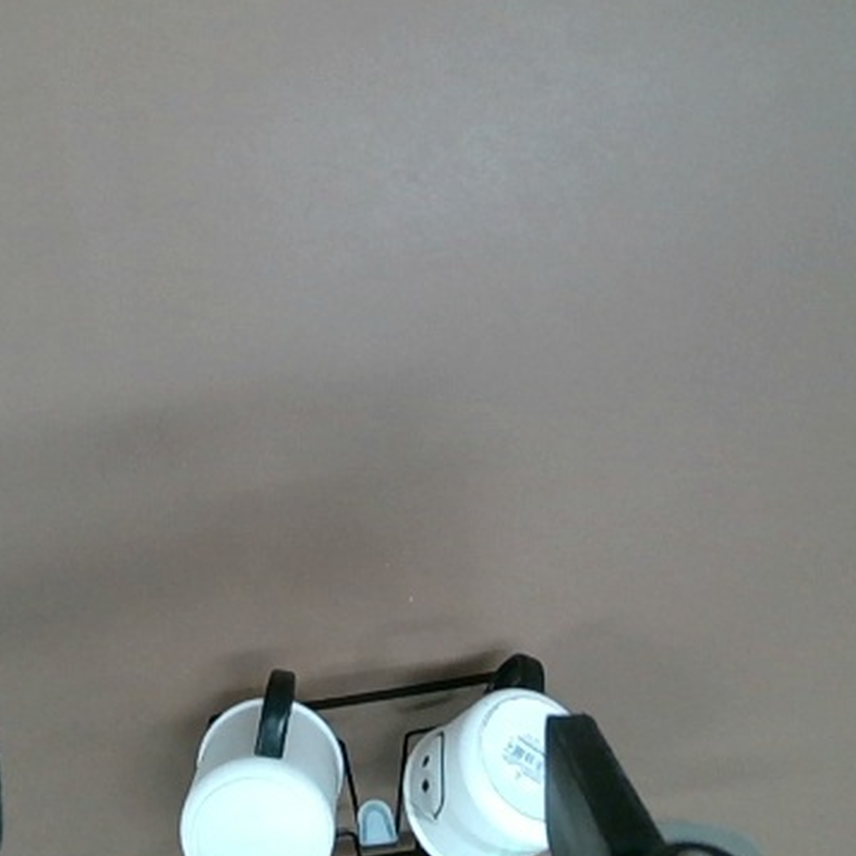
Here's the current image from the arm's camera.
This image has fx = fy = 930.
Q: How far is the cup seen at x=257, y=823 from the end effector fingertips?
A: roughly 0.402m
